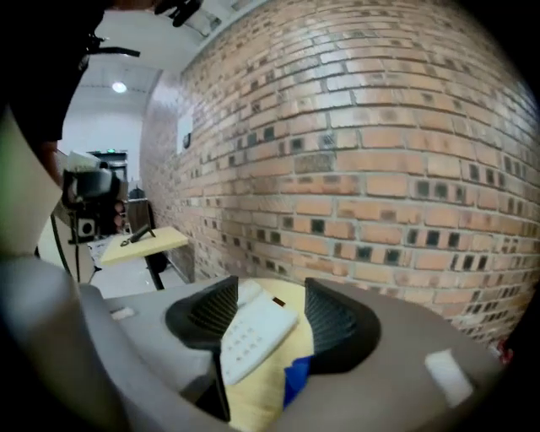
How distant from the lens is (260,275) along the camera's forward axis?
53.8 cm

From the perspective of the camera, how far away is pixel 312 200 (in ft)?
1.20

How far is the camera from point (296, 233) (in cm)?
41.1

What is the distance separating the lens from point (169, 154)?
3.206 ft

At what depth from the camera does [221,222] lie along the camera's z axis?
2.055 feet

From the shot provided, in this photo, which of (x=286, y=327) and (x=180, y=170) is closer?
(x=286, y=327)

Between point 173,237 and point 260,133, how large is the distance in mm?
963

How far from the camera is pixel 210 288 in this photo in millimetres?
68

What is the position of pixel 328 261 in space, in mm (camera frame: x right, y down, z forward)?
(179, 148, 365)

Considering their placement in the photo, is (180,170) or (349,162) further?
(180,170)

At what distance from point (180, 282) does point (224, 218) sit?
1426 mm

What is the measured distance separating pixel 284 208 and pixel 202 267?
857mm

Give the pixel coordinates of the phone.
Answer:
(252, 334)

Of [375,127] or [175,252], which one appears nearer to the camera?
[375,127]

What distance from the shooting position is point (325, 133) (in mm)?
310

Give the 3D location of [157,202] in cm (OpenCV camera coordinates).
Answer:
(-168.2, -17.2, 150.7)

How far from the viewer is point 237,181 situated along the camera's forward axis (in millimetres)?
520

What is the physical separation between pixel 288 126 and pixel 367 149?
244 millimetres
